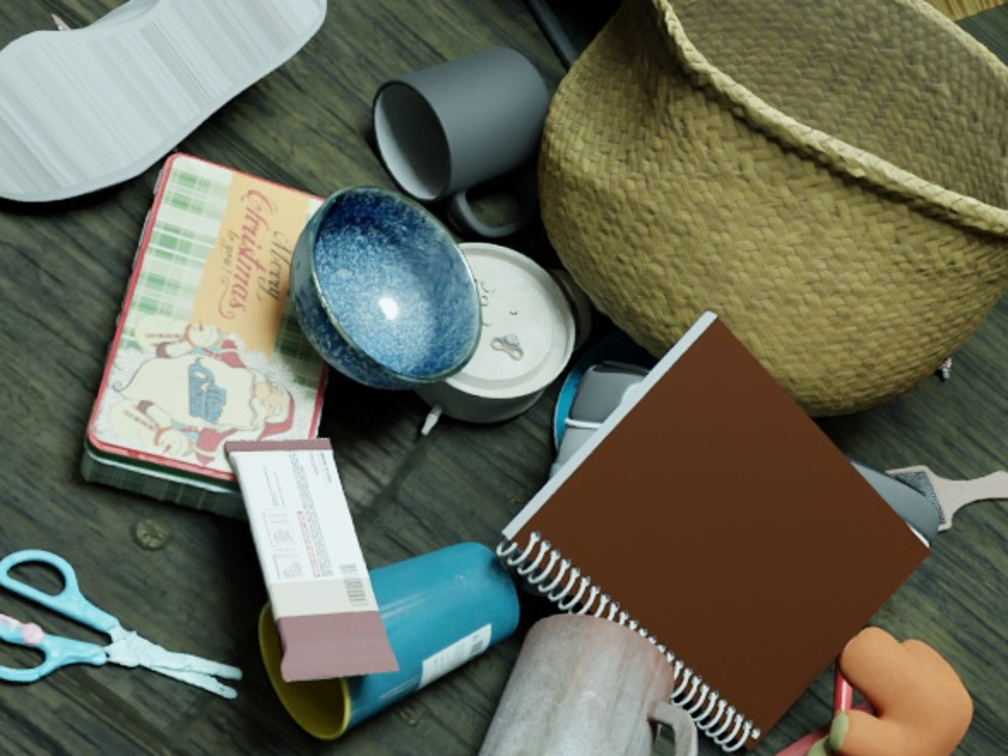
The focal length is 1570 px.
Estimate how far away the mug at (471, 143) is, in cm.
100.4
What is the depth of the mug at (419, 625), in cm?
83.5
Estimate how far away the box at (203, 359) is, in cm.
87.4
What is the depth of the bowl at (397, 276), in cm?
86.3
